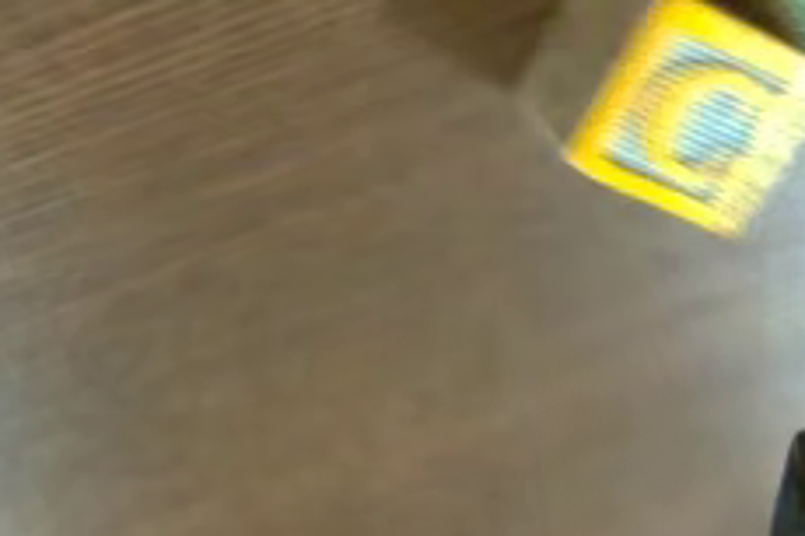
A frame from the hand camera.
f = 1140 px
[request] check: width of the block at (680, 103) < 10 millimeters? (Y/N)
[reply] N
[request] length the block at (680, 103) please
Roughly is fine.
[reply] ~44 millimeters
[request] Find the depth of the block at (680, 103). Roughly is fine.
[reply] ~172 millimeters
